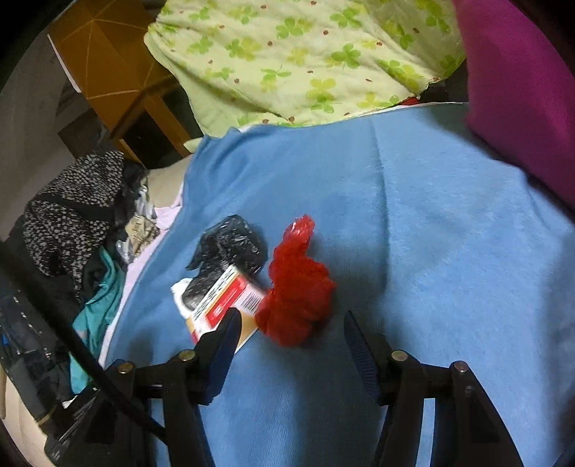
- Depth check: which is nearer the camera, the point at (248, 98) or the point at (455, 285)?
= point at (455, 285)
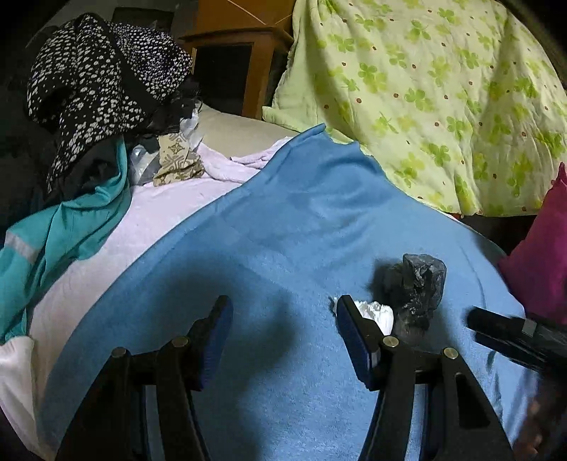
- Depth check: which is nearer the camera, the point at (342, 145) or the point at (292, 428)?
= point at (292, 428)
